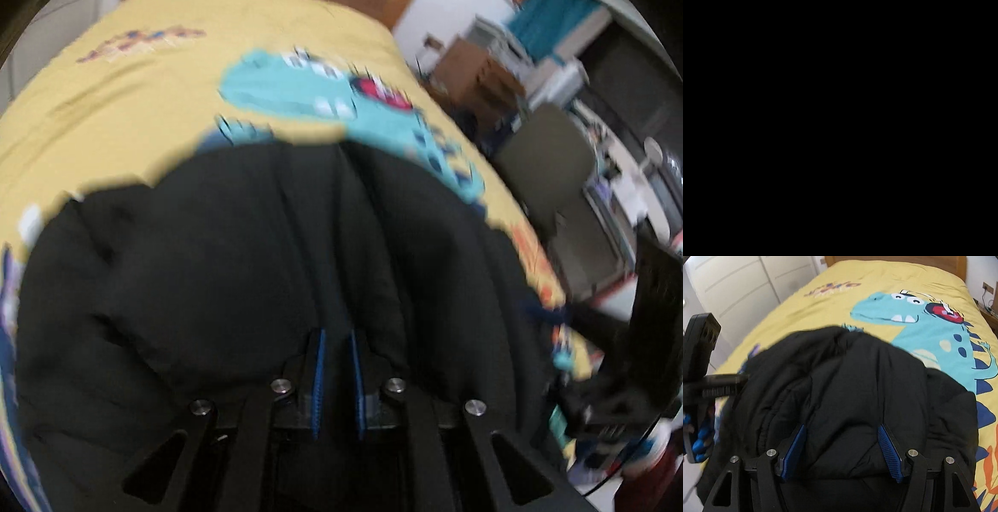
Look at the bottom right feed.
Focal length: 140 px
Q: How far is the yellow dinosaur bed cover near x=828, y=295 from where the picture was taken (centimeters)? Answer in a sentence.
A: The depth is 66 cm.
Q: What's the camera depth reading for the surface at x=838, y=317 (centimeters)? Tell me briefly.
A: Somewhere near 46 cm.
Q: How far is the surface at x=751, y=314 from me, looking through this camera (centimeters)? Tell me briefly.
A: Depth: 94 cm.
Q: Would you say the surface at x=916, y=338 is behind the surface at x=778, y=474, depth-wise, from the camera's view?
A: Yes.
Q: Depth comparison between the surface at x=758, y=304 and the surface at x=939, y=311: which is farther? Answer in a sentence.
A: The farther one is the surface at x=758, y=304.
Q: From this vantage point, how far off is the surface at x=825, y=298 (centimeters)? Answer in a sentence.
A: I'd say 63 cm.
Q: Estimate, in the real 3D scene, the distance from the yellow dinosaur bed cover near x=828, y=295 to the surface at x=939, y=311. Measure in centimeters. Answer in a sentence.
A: That's roughly 58 cm.
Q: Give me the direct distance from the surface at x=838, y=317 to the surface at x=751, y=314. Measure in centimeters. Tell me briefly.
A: Somewhere around 104 cm.
